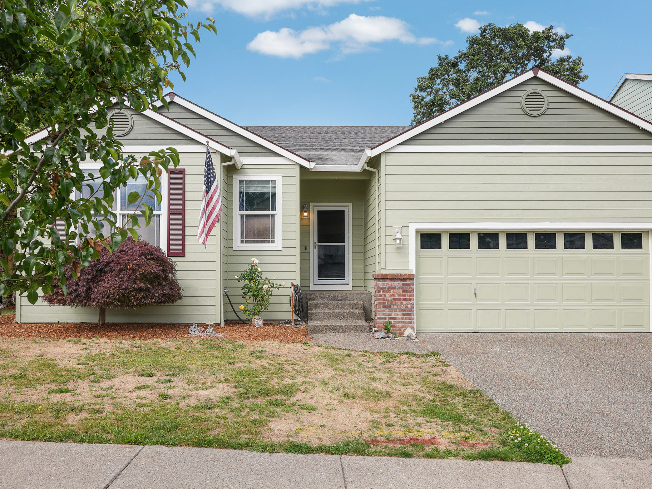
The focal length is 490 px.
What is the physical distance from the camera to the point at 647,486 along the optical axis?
10.5ft

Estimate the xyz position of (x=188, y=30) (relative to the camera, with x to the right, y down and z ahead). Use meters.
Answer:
(-0.69, -1.07, 2.49)

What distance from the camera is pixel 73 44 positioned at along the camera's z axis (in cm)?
203

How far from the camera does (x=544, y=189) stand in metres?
9.41

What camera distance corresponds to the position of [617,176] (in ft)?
30.8

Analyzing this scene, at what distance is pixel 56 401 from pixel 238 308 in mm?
5728

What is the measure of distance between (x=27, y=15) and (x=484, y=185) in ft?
28.2

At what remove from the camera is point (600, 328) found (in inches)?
370

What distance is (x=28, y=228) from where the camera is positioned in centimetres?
195

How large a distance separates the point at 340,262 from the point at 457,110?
4319 millimetres

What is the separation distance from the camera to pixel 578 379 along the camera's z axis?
5.93m

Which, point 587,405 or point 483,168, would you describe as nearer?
point 587,405

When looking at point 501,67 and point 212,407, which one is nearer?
point 212,407

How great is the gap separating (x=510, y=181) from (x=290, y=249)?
4585 mm

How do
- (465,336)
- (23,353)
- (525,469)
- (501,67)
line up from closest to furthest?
(525,469) < (23,353) < (465,336) < (501,67)

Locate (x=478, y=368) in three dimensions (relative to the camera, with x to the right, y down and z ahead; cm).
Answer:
(200, 162, 648)

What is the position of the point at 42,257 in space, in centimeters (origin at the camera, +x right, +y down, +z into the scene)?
(-115, 5, 201)

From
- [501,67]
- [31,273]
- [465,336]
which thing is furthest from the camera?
[501,67]

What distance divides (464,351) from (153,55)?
647 centimetres

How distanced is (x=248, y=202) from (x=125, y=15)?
333 inches

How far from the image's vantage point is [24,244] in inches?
78.1

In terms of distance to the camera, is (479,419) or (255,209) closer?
(479,419)

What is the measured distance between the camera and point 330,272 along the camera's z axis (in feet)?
38.2
